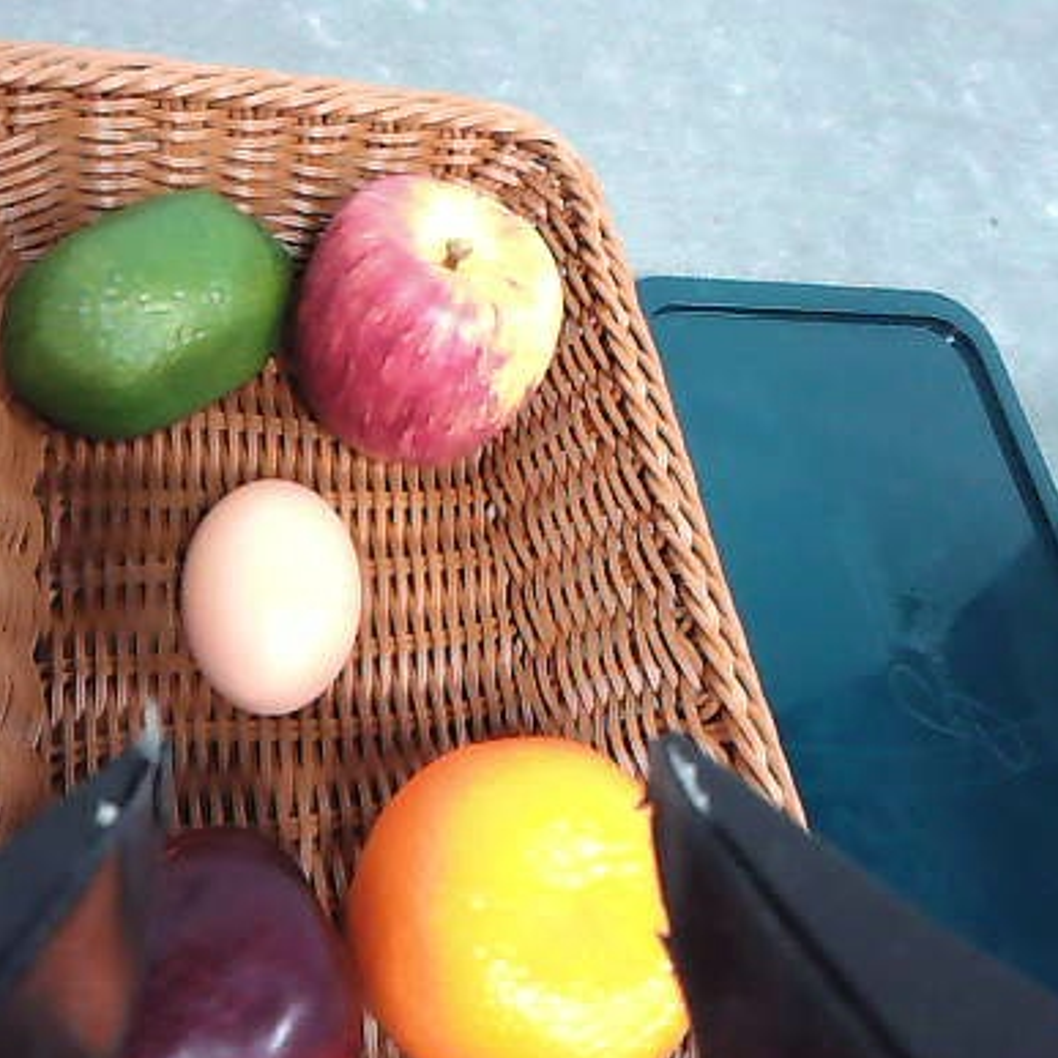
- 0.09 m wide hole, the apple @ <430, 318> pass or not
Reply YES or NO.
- YES.
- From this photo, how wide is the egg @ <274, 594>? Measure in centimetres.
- 4.4 cm.
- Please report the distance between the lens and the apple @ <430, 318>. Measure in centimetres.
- 31.0 cm.
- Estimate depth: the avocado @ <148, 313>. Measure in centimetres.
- 30.1 cm.
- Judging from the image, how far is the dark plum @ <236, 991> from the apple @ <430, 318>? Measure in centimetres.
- 16.1 cm.
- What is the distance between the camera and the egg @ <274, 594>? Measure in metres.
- 0.292 m.
